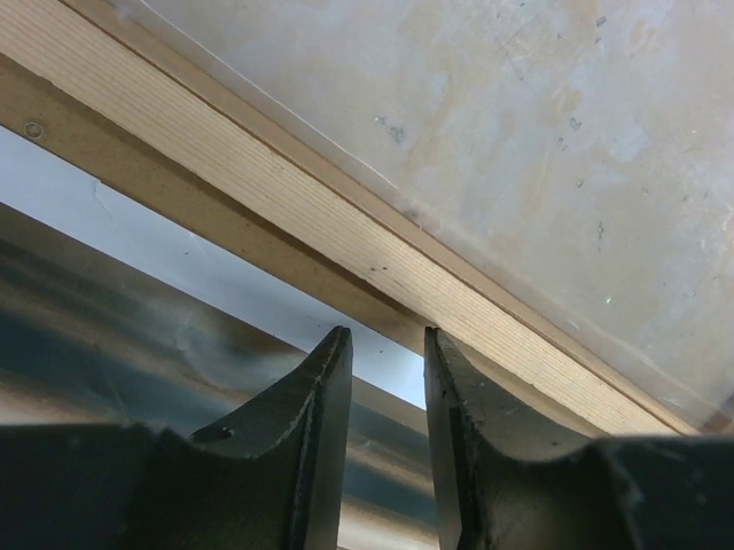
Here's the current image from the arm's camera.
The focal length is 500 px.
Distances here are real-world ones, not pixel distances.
The segment joining pixel (340, 253) and pixel (450, 99) has a length of 5 cm.
Judging by eye, pixel (276, 242) is 14 cm from the camera.
Pixel (364, 274) sits 14 cm from the camera.
Between pixel (426, 138) and pixel (613, 230), the lens is nearest to pixel (426, 138).
In this photo, of pixel (38, 116) and pixel (450, 99), the more distant one is pixel (450, 99).
From the viewpoint of this photo, pixel (340, 253) is 14 cm away.
Taking depth into account, pixel (38, 116) and pixel (364, 274) are 9 cm apart.
